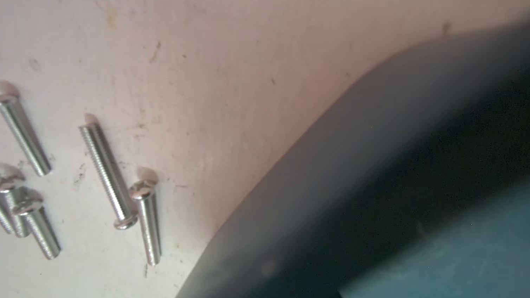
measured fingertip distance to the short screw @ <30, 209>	0.118 m
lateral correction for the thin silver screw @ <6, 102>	left 0.101 m
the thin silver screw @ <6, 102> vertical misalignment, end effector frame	up 0.062 m
